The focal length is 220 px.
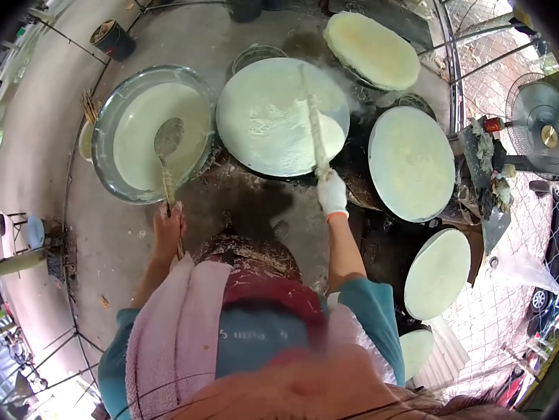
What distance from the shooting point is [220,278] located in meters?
0.314

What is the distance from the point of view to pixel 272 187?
136.3 cm

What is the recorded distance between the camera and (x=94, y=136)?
58.5cm

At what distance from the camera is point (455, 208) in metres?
0.748

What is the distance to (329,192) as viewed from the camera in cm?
50.8

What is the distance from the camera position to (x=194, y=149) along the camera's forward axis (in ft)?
2.347

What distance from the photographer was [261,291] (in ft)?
0.951

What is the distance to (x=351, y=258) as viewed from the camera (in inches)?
18.22

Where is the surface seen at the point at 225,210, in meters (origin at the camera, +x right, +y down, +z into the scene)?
(-0.342, 0.001, 1.334)

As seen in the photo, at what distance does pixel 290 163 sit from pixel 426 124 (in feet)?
1.627

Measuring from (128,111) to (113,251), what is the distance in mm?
1221

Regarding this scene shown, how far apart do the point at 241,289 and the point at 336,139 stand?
1.567 feet

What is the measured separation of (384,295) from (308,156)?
40.8 centimetres

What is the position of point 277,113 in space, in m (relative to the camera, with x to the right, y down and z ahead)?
(-0.006, -0.274, 0.568)

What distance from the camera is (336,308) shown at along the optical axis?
272 mm

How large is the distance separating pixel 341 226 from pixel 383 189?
0.234 meters

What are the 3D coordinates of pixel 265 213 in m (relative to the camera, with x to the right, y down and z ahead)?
(-0.088, 0.024, 1.400)

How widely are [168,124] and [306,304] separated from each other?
17.93 inches
